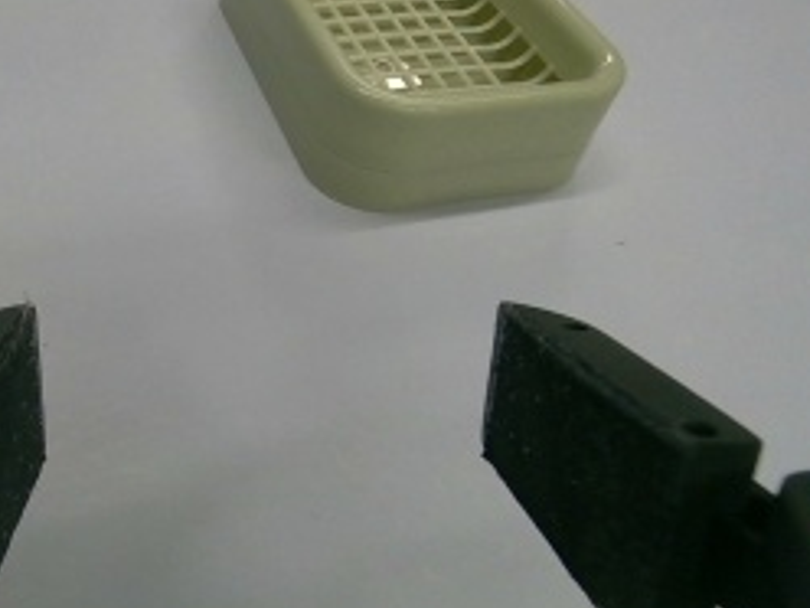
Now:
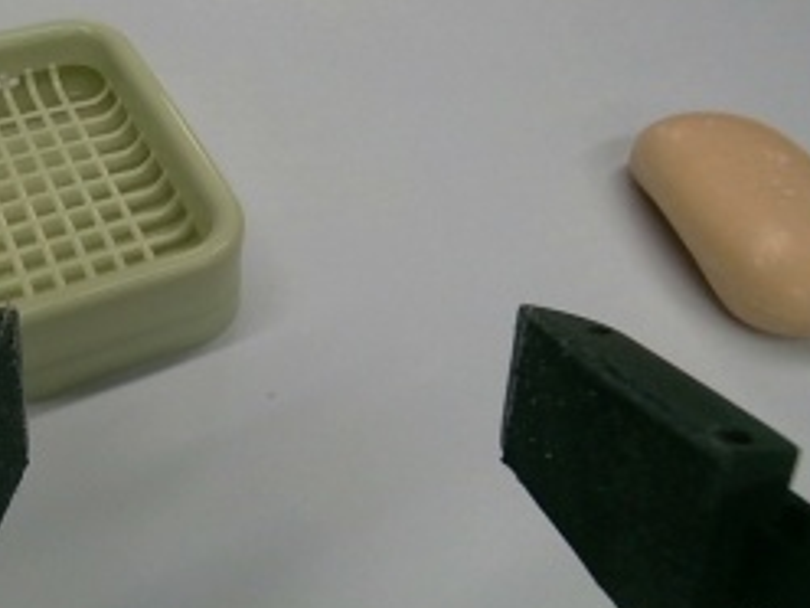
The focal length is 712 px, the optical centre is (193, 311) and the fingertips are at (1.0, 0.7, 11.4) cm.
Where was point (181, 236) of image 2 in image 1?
[535, 85]
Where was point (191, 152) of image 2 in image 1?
[555, 4]
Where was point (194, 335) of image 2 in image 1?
[544, 177]
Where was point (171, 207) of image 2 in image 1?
[525, 60]
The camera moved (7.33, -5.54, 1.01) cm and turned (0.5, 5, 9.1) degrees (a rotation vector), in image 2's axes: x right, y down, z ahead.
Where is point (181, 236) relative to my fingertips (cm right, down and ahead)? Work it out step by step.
Match in image 1: (535, 85)
Lens distortion: small
Corrected for the turn = (535, 85) rotated by (-0.5, -5, -9.1) degrees = (423, 55)
Disparity in x = 423 - 181 = 242 px
Pixels from centre = 423 - 193 = 230 px
Depth = (focal length * move right - pixels from centre * move ahead) / disparity = (712 * 7.33 - 230 * 1.01) / 242 = (5218.96 - 232.3) / 242 = 4986.66 / 242 = 20.6 cm
Right of the camera = (x - centre x) * depth / focal length = (181 - 193) * 20.6 / 712 = -0.3 cm
Down from the camera = (y - centre y) * depth / focal length = (236 - 311) * 20.6 / 712 = -2.2 cm
From the fingertips = (right, down, depth) - fingertips = (-0.3, -2.2, 20.6) - (1.0, 0.7, 11.4) = (-1.3, -2.9, 9.2) cm
If I closed now, would that point be between the fingertips? no
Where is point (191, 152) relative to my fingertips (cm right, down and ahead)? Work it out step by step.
Match in image 1: (555, 4)
Lens distortion: small
Corrected for the turn = (555, 4) rotated by (-0.5, -5, -9.1) degrees = (429, -24)
Disparity in x = 429 - 191 = 238 px
Pixels from centre = 429 - 193 = 236 px
Depth = (focal length * move right - pixels from centre * move ahead) / disparity = (712 * 7.33 - 236 * 1.01) / 238 = (5218.96 - 238.36) / 238 = 4980.6 / 238 = 20.9 cm
Right of the camera = (x - centre x) * depth / focal length = (191 - 193) * 20.9 / 712 = -0.1 cm
Down from the camera = (y - centre y) * depth / focal length = (152 - 311) * 20.9 / 712 = -4.7 cm
From the fingertips = (right, down, depth) - fingertips = (-0.1, -4.7, 20.9) - (1.0, 0.7, 11.4) = (-1.1, -5.4, 9.5) cm
If I closed now, would that point be between the fingertips? no
